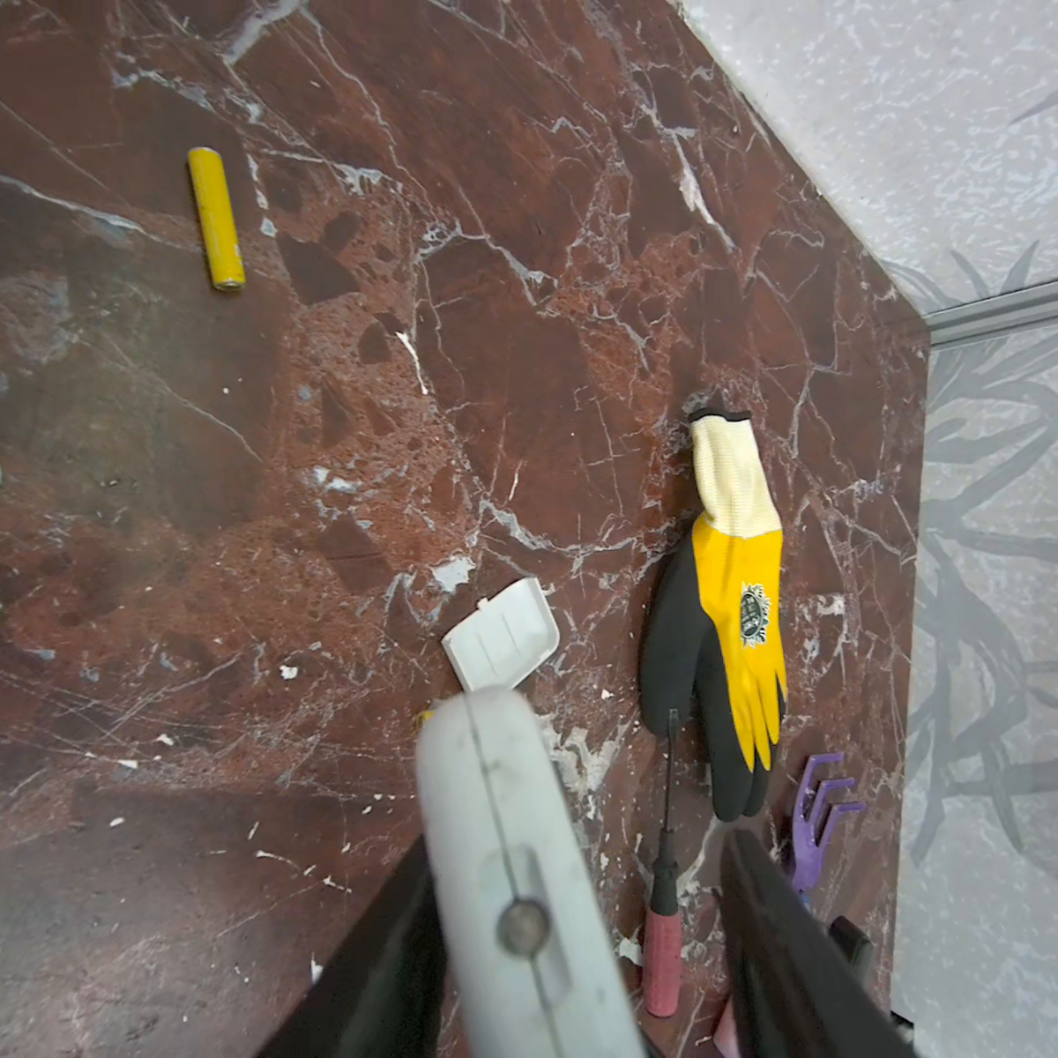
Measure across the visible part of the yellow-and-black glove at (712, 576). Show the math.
Real size ≈ 22.7 cm
Opposite edges: (712, 412), (712, 801)
Apparent size = 801 − 412 = 389 px
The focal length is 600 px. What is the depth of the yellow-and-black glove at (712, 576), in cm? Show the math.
Distance from the camera = focal length × real size ÷ apparent size = 600 × 22.7 ÷ 389 = 35.0 cm
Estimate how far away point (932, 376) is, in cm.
73.9
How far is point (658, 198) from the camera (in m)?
0.380
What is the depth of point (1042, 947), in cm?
56.2
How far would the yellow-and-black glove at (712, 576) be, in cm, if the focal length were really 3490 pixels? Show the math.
Distance from the camera = focal length × real size ÷ apparent size = 3490 × 22.7 ÷ 389 = 203.7 cm
